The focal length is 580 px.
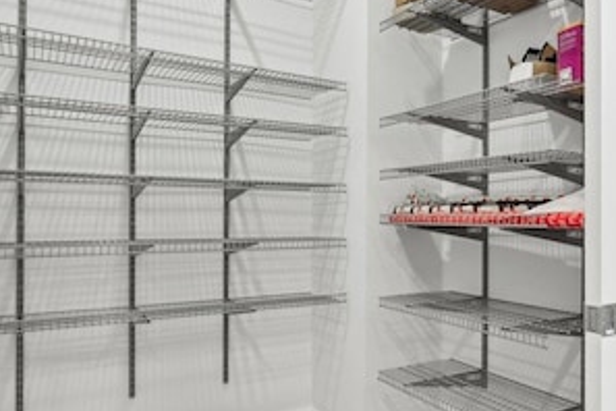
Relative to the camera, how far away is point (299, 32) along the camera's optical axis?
2.75 m

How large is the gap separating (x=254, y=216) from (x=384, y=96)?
797 millimetres

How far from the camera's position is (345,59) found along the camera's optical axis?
2522mm

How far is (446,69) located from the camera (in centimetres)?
248

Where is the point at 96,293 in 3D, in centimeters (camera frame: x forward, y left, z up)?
(239, 79, -34)

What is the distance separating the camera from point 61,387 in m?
2.37

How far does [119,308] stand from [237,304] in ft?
1.52

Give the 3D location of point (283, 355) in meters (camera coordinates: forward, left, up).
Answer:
(2.74, 0.09, -0.70)

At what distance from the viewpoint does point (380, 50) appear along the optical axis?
2397 mm

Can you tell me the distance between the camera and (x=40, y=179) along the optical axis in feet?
7.26

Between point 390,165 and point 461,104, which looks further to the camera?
point 390,165

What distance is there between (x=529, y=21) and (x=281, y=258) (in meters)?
1.48

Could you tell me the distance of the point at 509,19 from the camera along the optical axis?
2.12 metres

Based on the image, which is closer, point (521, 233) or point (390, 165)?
point (521, 233)

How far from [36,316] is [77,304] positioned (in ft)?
0.45

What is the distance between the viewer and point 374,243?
2.39 m

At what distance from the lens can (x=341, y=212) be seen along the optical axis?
8.40ft

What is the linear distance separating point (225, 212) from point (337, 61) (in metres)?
0.83

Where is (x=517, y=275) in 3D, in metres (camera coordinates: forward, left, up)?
(2.09, -0.80, -0.26)

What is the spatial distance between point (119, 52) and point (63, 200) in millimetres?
595

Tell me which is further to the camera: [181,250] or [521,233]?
[181,250]
